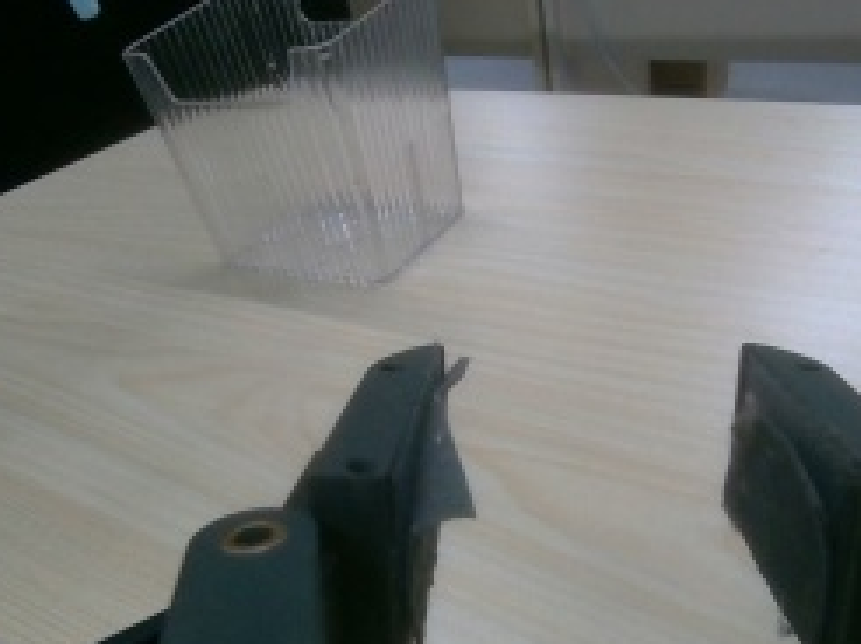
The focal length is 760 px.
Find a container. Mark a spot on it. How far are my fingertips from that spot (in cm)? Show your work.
Where the fingertips would meet: at (583, 411), depth ≈ 11.2 cm
Container: at (351, 82), depth ≈ 29.3 cm
Forward = object depth - fingertip depth = 29.3 - 11.2 = 18.1 cm
Right of the fingertips ≈ -7.5 cm
Down from the fingertips ≈ -11.4 cm
Distance = √(forward² + right² + down²) = √(18.1² + (-7.5)² + (-11.4)²) = 22.7 cm
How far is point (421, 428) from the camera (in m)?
0.09
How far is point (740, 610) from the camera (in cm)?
19.0
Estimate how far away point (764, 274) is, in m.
0.31
